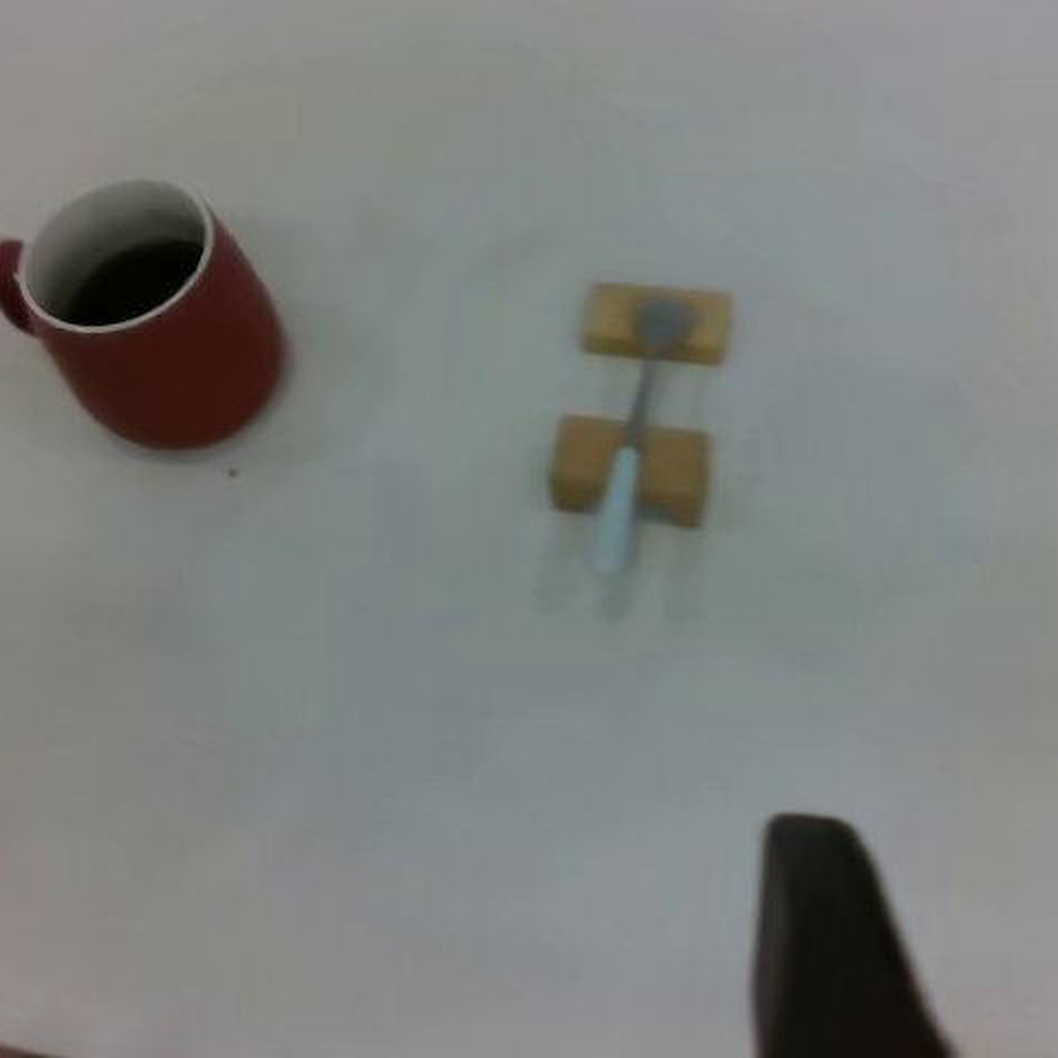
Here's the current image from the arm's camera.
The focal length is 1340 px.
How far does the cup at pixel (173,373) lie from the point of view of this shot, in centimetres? Roughly 53.7 cm from the viewpoint.
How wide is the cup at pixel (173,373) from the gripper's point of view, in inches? I'd estimate 4.4 in.
